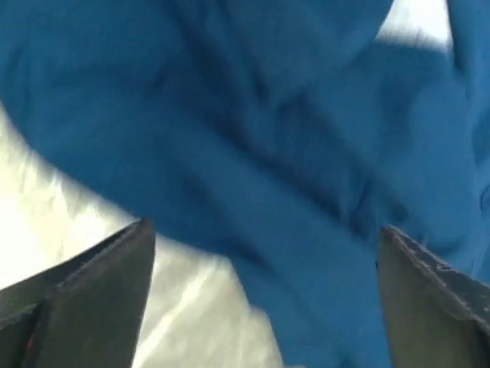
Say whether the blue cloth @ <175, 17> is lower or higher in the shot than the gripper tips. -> Higher.
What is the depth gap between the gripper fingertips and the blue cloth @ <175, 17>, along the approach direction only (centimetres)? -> About 11.9cm.
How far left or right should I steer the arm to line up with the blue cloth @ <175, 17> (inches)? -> Left 1.8in.
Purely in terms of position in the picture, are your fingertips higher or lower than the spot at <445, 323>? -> Higher.
